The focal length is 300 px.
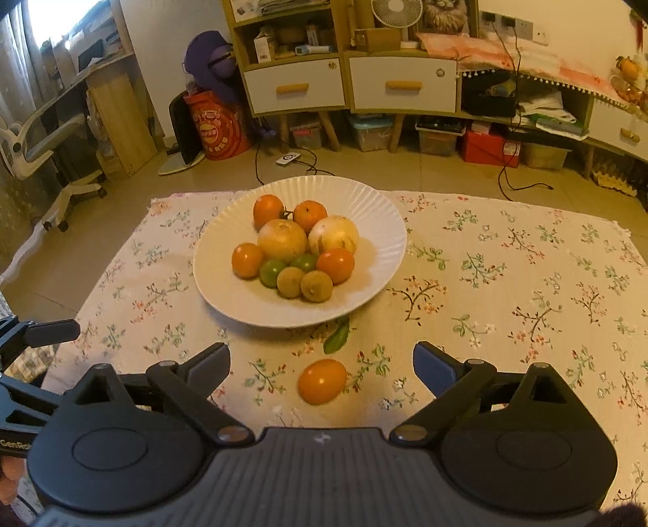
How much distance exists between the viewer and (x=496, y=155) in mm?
918

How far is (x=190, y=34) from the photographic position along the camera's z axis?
0.996 m

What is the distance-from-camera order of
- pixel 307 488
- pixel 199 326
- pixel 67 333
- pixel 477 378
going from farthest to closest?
1. pixel 199 326
2. pixel 67 333
3. pixel 477 378
4. pixel 307 488

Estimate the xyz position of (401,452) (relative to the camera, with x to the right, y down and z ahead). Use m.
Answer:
(0.015, 0.033, 0.048)

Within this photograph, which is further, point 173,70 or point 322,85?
point 173,70

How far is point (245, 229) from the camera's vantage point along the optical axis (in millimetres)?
331

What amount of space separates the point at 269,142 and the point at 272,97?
27.6cm

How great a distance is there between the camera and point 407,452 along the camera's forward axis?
4.8 cm

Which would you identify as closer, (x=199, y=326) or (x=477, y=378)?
(x=477, y=378)

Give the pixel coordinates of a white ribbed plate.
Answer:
(377, 227)

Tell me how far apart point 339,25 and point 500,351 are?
3.373ft

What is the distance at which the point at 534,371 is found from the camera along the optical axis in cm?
7.4

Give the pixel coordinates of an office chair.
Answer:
[45,154]

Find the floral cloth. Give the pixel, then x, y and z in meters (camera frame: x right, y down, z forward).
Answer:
(506, 284), at (0.182, 0.009, 0.256)

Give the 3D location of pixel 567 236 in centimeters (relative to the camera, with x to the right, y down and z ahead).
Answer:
(31.0, -5.0, 28.3)

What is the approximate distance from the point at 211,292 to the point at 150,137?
1798mm

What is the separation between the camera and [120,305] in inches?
12.31

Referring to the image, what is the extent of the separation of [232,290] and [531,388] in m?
0.248

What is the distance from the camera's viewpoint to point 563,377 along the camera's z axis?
182 mm

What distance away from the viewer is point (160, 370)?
0.086 metres
